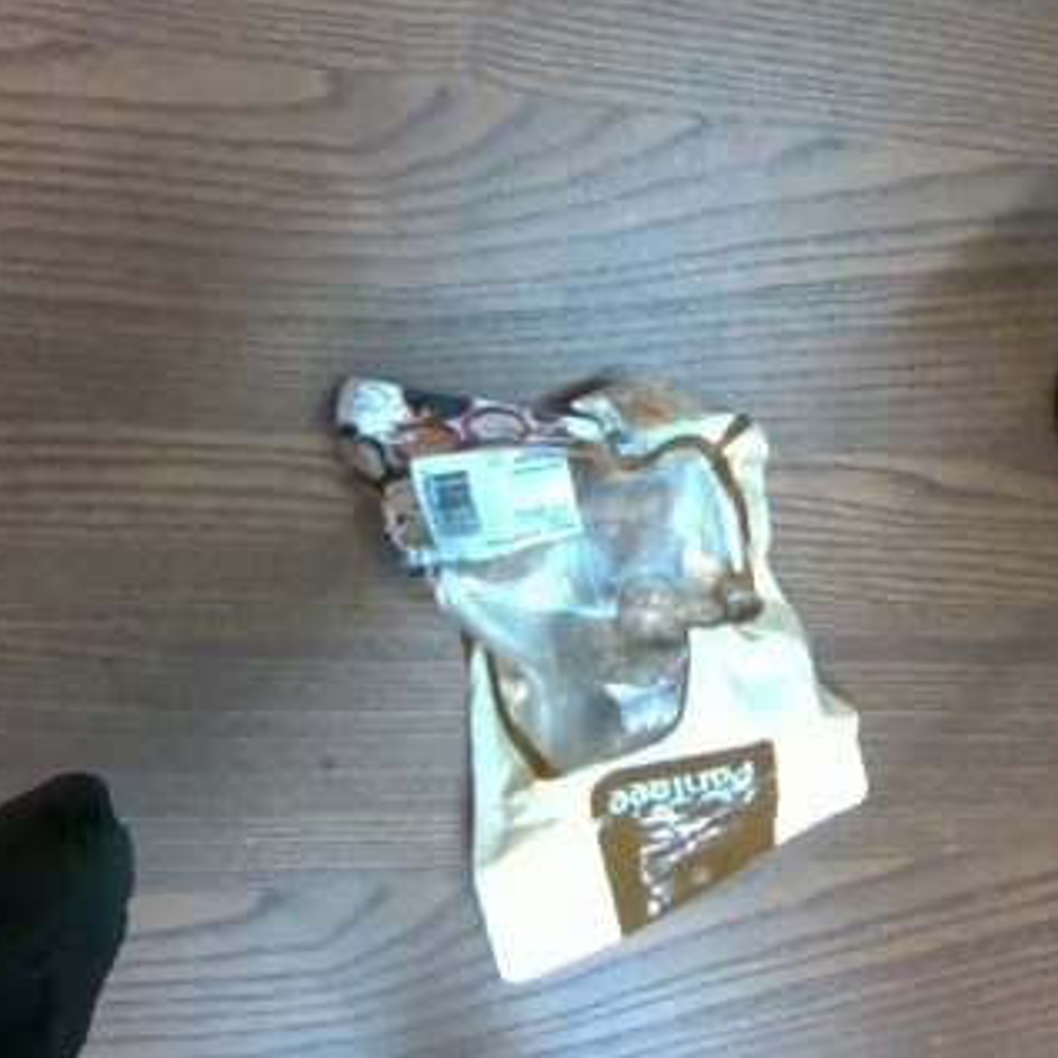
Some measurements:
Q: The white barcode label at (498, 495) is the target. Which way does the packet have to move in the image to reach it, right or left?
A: left
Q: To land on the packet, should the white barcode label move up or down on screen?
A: down
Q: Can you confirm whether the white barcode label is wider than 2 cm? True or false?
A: true
